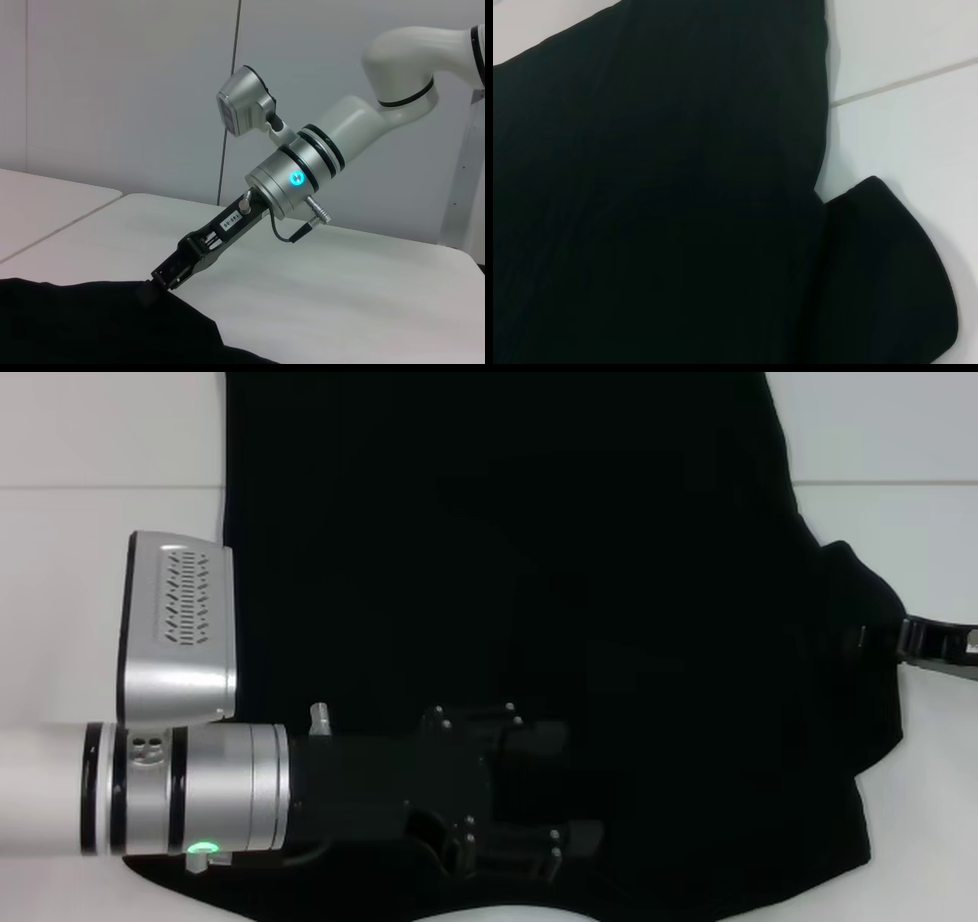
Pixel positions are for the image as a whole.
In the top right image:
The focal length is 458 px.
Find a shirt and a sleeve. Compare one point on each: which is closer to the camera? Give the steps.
Shirt: at (660, 189), depth ≈ 35.1 cm
Sleeve: at (888, 280), depth ≈ 22.7 cm
Depths: 22.7 < 35.1
Closer: sleeve
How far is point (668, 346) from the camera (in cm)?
26.6
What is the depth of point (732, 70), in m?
0.403
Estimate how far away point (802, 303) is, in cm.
23.9
